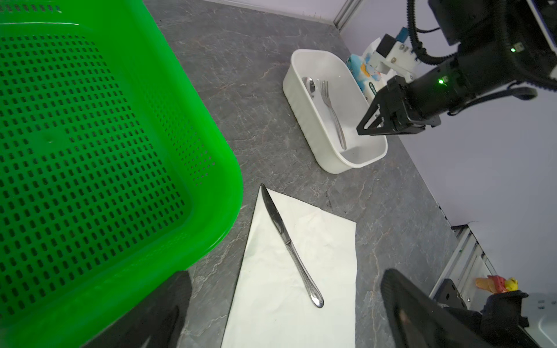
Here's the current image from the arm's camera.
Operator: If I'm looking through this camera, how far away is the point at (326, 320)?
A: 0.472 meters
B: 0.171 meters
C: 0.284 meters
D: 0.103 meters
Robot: C: 0.284 meters
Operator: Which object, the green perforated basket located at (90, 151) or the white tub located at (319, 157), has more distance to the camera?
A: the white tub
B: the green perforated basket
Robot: A: the white tub
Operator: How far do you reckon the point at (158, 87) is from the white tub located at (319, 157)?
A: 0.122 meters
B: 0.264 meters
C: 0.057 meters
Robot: B: 0.264 meters
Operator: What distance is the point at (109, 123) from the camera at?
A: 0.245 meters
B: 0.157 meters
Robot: A: 0.245 meters
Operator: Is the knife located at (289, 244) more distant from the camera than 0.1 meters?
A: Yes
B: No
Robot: A: Yes
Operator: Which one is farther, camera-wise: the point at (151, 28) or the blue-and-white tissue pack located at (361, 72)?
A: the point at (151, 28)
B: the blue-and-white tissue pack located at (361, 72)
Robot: B: the blue-and-white tissue pack located at (361, 72)
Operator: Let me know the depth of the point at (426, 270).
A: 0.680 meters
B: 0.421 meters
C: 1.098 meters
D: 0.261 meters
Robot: B: 0.421 meters
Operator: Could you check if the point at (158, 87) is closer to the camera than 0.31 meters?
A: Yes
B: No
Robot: A: Yes
